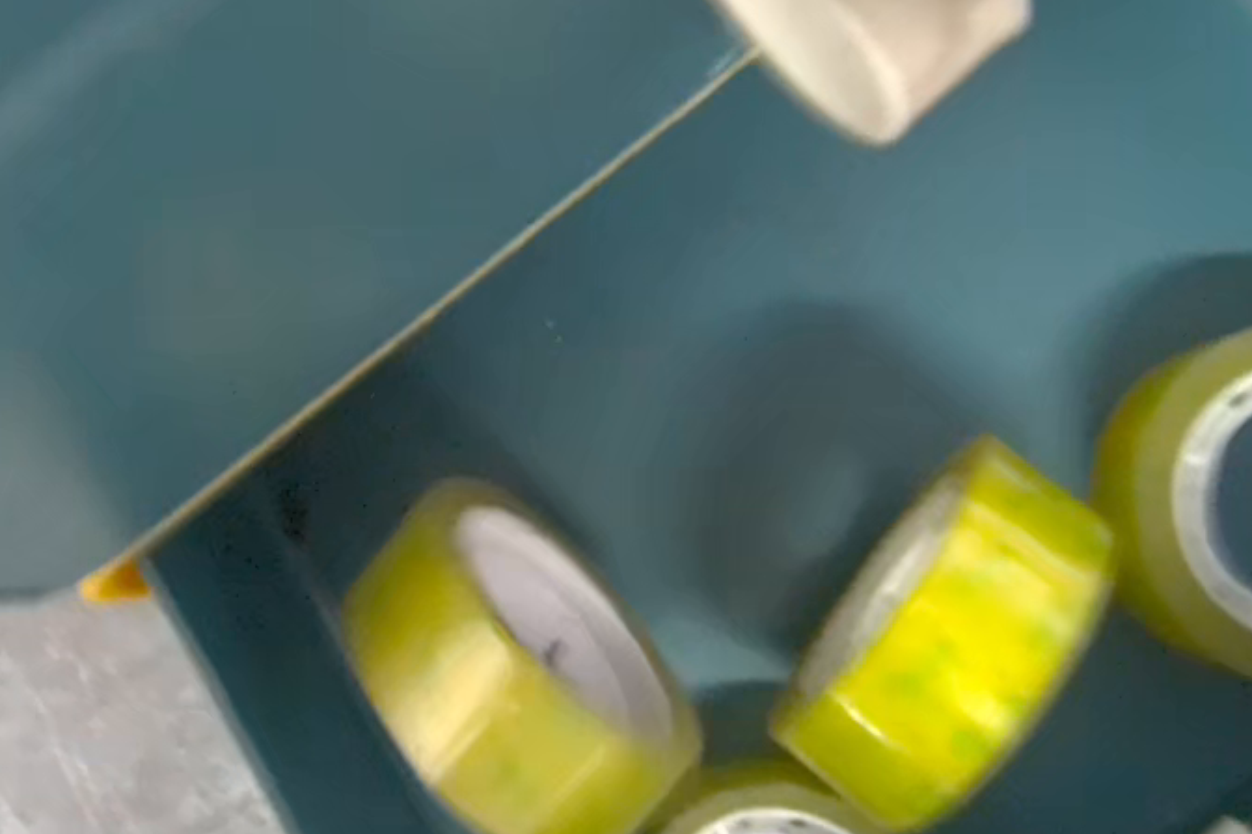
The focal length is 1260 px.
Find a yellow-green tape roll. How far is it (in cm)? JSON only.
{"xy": [971, 607], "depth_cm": 15.1}
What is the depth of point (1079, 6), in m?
0.20
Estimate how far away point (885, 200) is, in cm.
20.4
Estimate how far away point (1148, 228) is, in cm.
19.6
